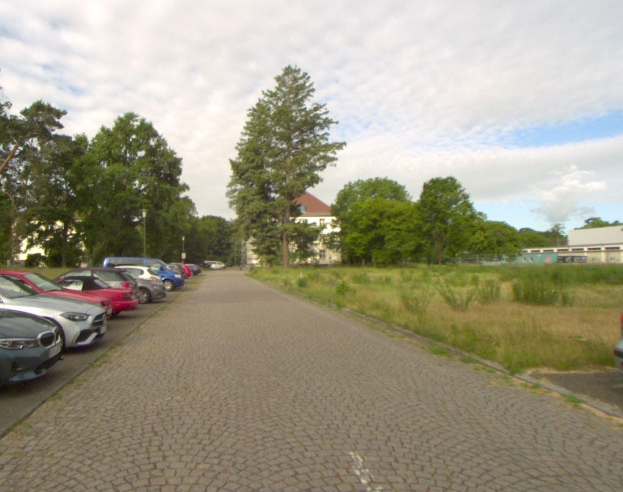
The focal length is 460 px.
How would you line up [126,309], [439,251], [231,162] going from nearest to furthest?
[126,309] → [439,251] → [231,162]

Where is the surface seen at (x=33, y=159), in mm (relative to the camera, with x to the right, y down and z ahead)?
(-29402, -9183, 43899)

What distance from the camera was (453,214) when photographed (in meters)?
58.3

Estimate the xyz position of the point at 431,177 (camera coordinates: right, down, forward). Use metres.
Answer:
(13.67, -8.23, 60.08)

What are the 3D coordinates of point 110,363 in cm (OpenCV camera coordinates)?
(-355, 207, 747)

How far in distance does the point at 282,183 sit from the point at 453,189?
2340 cm

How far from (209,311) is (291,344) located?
23.2 feet

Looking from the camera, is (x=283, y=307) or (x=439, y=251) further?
(x=439, y=251)

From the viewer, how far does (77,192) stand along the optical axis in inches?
2355

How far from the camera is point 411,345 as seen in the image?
9.42 m

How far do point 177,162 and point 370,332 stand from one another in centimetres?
6880

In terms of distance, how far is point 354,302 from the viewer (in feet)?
53.0

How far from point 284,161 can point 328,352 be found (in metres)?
61.9

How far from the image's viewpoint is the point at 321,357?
7.68 meters

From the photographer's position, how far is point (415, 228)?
6445cm

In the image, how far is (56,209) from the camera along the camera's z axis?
177 feet

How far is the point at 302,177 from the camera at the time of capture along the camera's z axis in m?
66.5

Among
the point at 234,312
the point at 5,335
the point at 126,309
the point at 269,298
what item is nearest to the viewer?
the point at 5,335

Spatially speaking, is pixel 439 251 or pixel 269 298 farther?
pixel 439 251

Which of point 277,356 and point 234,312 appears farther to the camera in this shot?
point 234,312

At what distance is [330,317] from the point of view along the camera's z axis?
13331mm

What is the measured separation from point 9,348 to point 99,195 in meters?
60.1

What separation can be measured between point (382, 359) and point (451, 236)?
51.5 metres
